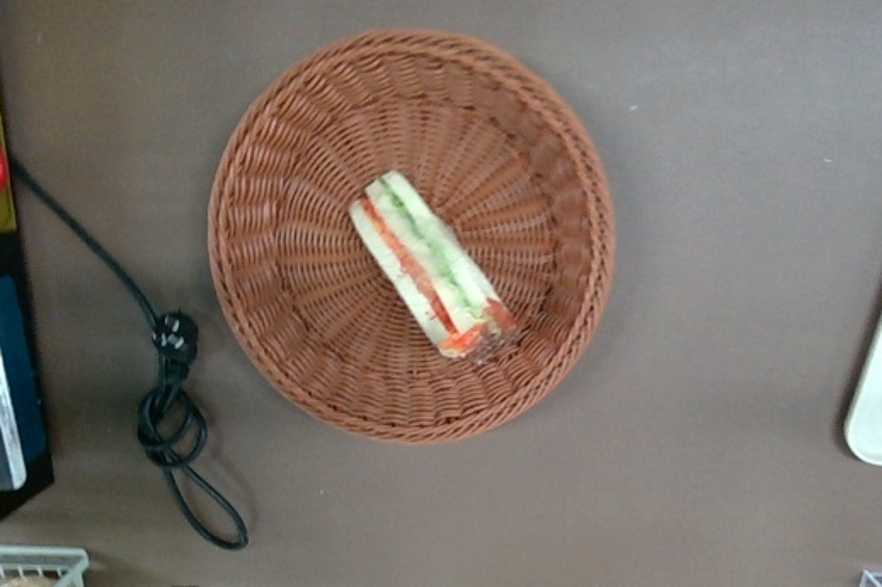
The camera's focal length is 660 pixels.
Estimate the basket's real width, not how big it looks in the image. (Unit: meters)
0.289 meters
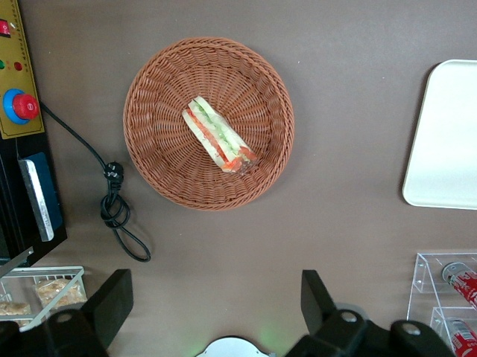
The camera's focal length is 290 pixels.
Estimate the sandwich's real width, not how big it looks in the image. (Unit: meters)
0.053 meters
